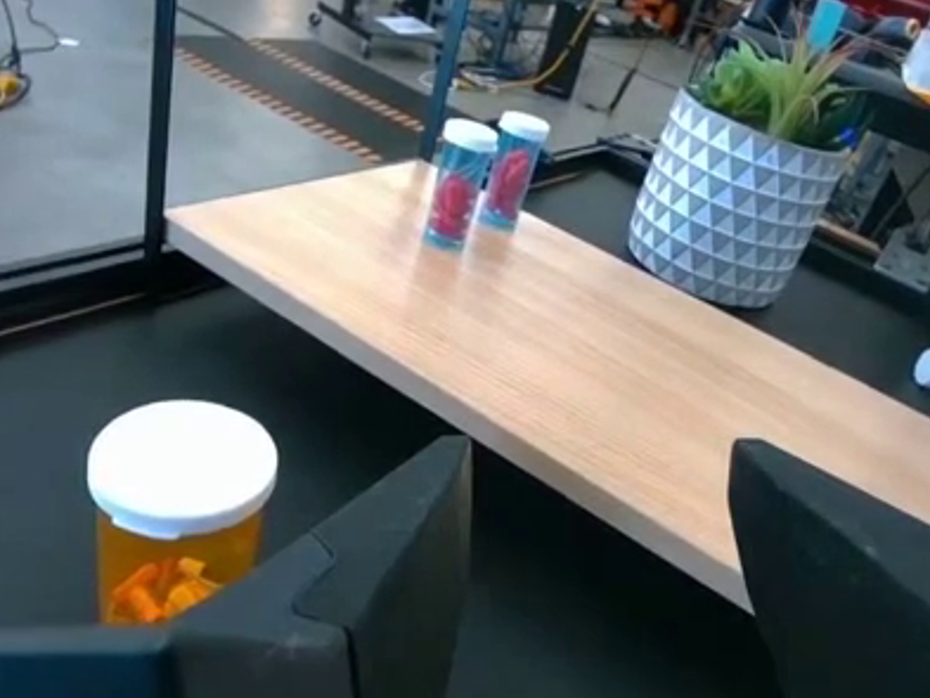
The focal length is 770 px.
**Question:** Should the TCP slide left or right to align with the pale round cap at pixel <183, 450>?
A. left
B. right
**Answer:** A.

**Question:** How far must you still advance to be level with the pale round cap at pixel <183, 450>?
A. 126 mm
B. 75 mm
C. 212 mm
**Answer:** B.

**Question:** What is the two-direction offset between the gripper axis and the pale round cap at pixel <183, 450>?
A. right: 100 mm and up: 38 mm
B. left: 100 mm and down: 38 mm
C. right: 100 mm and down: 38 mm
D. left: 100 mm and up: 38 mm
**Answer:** B.

